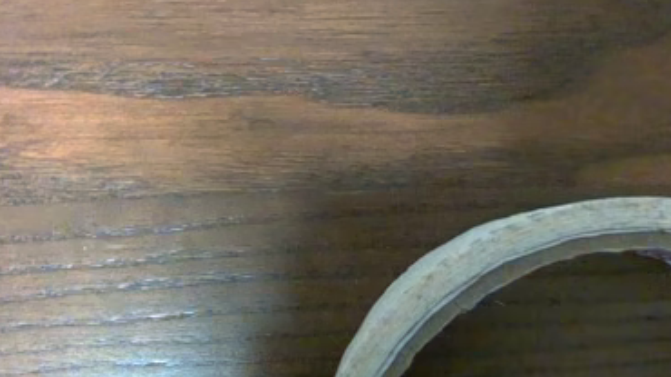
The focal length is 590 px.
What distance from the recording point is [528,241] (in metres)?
0.080

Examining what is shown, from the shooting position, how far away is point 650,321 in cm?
9.5

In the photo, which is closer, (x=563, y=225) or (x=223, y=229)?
(x=563, y=225)

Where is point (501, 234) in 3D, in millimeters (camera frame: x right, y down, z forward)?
(23, 6, 81)

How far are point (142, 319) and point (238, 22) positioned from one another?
5.4 cm

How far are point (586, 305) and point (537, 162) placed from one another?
0.025 m

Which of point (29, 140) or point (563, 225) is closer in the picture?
point (563, 225)

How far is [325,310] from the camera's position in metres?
0.099

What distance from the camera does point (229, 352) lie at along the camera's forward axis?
0.099 meters

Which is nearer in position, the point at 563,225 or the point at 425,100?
the point at 563,225

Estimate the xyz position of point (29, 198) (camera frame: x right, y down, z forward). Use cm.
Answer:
(-5.3, 0.2, 10.4)

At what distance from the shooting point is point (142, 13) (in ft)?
0.347

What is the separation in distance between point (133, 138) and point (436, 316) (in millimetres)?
60

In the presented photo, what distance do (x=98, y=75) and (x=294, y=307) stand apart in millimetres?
53

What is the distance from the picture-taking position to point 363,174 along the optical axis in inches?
3.96

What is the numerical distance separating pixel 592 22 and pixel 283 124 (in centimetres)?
5.6

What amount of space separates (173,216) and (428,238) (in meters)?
0.044

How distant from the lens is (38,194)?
10.4cm

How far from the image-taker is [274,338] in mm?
99

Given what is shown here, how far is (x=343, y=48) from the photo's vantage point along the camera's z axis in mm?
103

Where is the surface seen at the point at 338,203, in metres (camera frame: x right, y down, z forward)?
(0.001, 0.003, 0.100)
